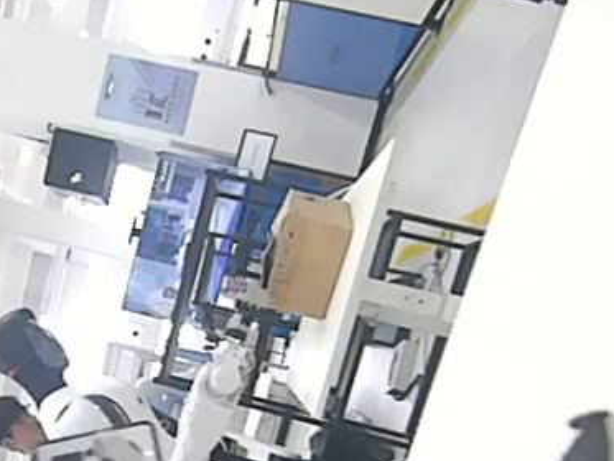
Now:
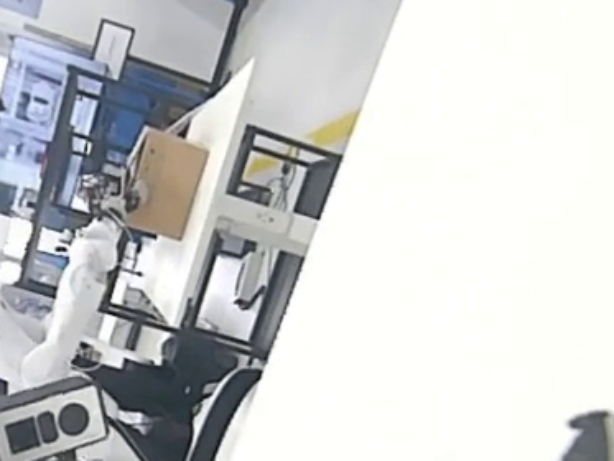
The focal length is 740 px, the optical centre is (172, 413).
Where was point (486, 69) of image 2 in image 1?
out of view
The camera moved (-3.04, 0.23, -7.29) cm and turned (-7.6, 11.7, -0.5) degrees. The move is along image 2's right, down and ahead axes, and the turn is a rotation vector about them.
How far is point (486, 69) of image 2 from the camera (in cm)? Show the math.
In image 1: out of view, so can't triangulate
Estimated depth ≈ 47.6 cm
